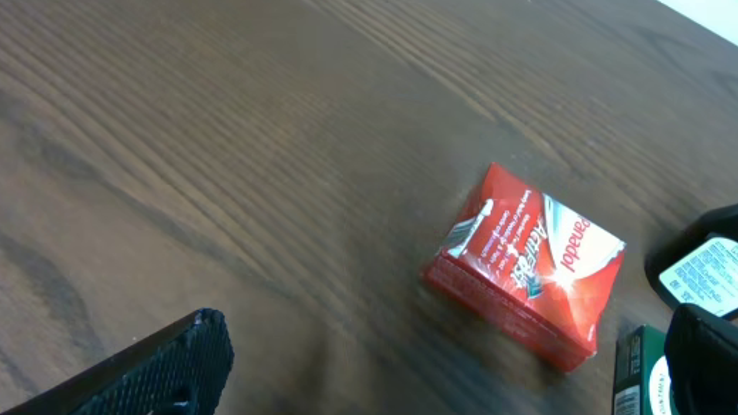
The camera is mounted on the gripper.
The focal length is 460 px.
How broad is the red box @ (526, 262) in centimeters? Roughly is fine.
Answer: I'd say 8cm.
